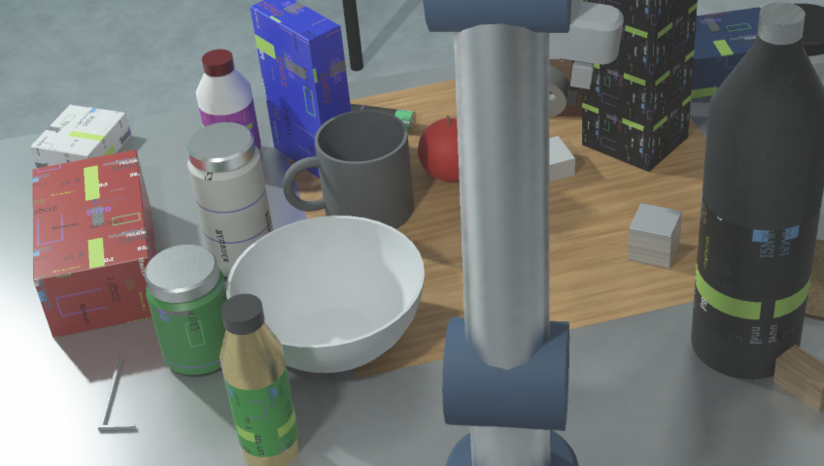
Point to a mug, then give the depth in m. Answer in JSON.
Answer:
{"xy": [362, 181], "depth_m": 1.212}

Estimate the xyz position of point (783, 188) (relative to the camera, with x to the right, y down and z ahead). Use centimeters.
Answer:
(26.5, -3.2, 95.4)

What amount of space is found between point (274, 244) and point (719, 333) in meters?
0.384

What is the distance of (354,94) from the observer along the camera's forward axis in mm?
1443

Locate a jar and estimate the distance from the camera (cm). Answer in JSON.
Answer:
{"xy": [228, 190], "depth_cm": 115.0}

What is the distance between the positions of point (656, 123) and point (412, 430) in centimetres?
40.5

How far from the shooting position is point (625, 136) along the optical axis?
4.238ft

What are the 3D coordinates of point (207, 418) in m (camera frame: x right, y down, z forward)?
(-0.166, 0.151, 1.088)

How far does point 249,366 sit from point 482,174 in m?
0.262

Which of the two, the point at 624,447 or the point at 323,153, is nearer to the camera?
the point at 624,447

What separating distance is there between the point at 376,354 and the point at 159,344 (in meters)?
0.187

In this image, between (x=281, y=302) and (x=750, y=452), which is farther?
(x=281, y=302)

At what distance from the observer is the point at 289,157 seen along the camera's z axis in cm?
135.9

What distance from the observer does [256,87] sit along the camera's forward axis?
9.214 ft

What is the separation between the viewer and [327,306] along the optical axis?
3.854 feet

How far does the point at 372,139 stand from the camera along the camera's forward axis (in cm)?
128.3

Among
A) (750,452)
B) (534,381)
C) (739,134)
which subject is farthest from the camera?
(750,452)

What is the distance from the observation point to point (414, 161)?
1340 millimetres

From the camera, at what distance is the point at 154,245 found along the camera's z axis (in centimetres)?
126.3
